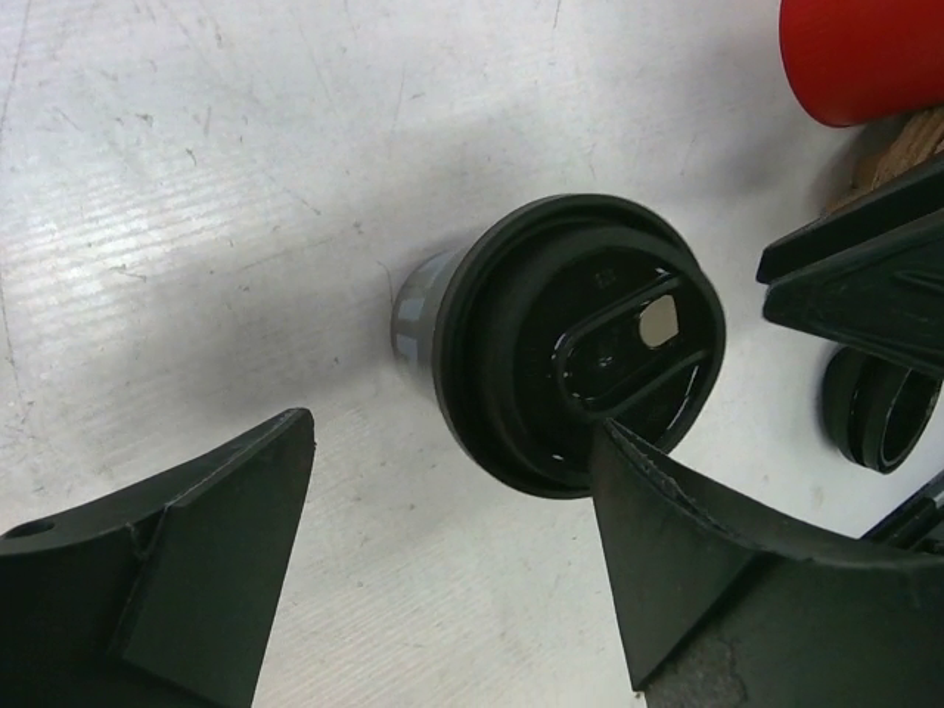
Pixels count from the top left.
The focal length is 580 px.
### How far left or right should I steer the arm to line up with the red cup? Reply in plain English.
Taken left-right from the claw, the red cup is located 20.1 cm right.

### What distance is the red cup from the camera at? Reply in plain English.
From where the picture was taken, the red cup is about 29.0 cm away.

